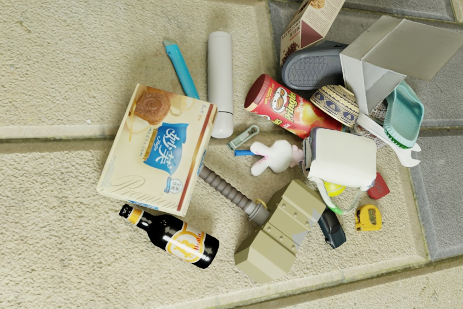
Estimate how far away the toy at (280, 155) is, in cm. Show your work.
Opposite edges: (253, 163), (303, 159)
Real size across the line of sight ≈ 10.5 cm
Apparent size = √((303 − 253)² + (163 − 159)²) = 50 px
Focal length ≈ 500 px
Distance = focal length × real size ÷ apparent size = 500 × 10.5 ÷ 50 = 105.0 cm
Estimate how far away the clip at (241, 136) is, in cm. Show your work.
Opposite edges: (229, 148), (258, 126)
Real size across the line of sight ≈ 7.5 cm
Apparent size = √((258 − 229)² + (148 − 126)²) = 36 px
Distance = focal length × real size ÷ apparent size = 500 × 7.5 ÷ 36 = 104.2 cm
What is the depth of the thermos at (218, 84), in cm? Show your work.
Opposite edges: (219, 31), (221, 138)
Real size across the line of sight ≈ 22.2 cm
Apparent size = √((221 − 219)² + (138 − 31)²) = 107 px
Distance = focal length × real size ÷ apparent size = 500 × 22.2 ÷ 107 = 103.7 cm
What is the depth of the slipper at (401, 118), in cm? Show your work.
Opposite edges: (407, 83), (401, 148)
Real size across the line of sight ≈ 15.7 cm
Apparent size = √((407 − 401)² + (148 − 83)²) = 65 px
Distance = focal length × real size ÷ apparent size = 500 × 15.7 ÷ 65 = 120.8 cm
